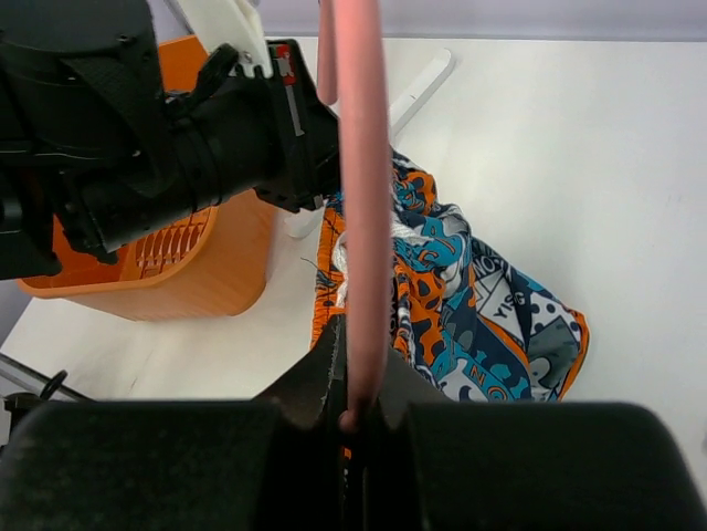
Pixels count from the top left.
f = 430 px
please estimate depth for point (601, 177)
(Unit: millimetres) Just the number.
524

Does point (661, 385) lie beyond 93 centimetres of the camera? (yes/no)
no

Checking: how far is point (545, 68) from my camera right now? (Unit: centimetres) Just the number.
61.8

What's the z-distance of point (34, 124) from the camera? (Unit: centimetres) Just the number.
16.6

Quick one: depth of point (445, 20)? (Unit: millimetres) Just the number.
699

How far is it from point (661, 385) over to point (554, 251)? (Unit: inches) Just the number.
6.8

